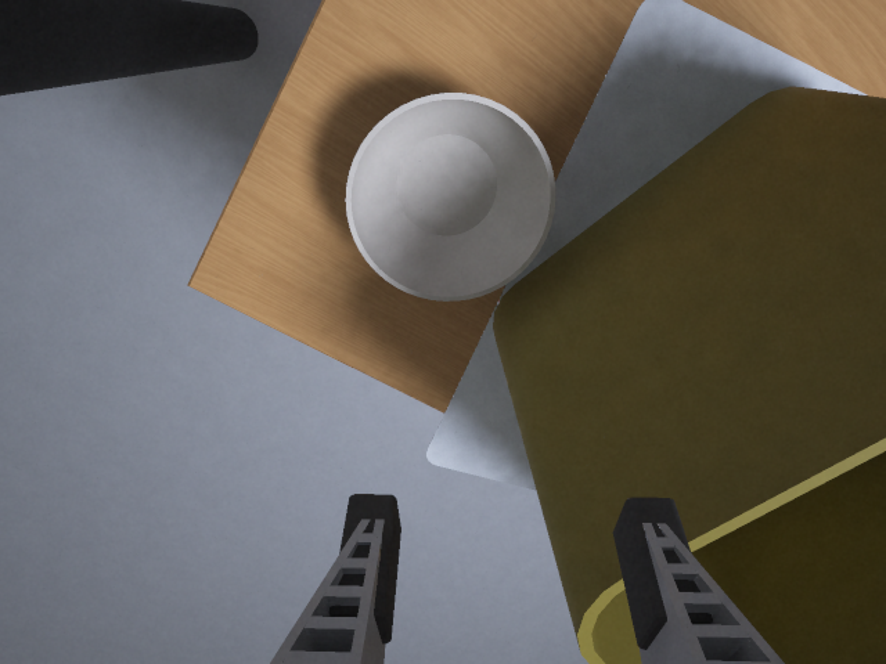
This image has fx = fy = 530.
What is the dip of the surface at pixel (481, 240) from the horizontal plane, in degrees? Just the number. 48
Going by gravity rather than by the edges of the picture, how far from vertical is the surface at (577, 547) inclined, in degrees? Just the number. 0
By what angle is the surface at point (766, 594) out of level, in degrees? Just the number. 90
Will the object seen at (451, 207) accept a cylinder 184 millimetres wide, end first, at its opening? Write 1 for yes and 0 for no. 0
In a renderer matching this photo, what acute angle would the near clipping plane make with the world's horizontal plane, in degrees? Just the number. 29
